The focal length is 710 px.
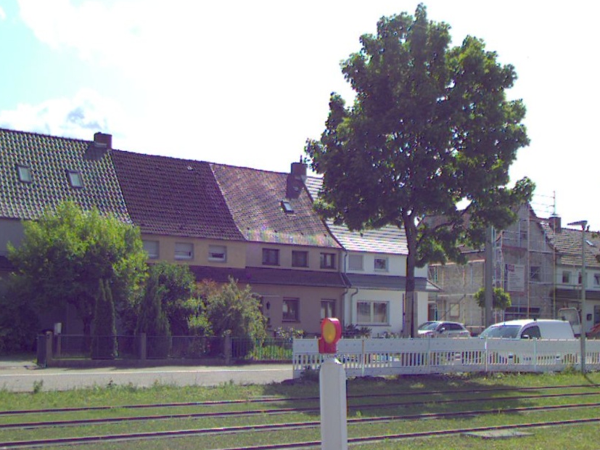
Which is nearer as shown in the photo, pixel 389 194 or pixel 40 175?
pixel 389 194

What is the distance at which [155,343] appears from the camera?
24.0 metres

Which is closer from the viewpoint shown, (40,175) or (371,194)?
(371,194)

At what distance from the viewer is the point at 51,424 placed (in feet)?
29.9

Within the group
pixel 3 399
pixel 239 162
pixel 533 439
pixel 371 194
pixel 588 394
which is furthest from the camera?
pixel 239 162

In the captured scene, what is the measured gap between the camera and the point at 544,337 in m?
22.3

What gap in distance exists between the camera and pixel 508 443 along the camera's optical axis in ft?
26.5

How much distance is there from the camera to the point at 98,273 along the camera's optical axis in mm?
28580

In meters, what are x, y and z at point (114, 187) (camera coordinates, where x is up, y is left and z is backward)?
(1.83, 9.40, -35.88)

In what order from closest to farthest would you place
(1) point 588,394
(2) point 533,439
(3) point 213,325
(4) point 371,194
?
(2) point 533,439
(1) point 588,394
(4) point 371,194
(3) point 213,325

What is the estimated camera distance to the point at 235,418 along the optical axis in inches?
402

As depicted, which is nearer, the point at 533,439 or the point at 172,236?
the point at 533,439

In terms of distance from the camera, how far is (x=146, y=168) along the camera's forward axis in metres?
38.7

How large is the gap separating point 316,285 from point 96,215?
588 inches

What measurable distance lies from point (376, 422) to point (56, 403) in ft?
17.0

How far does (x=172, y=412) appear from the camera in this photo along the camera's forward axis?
34.5 feet

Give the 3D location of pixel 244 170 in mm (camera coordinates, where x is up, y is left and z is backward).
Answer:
(3117, 3343, -43031)

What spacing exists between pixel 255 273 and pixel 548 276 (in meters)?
22.9

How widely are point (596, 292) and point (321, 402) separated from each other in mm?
53006

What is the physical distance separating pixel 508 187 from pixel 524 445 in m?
14.6

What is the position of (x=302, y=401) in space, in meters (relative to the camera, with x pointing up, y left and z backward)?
(-2.93, -0.03, -12.22)

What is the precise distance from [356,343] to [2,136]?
80.0 feet

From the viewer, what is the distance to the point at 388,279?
4238cm
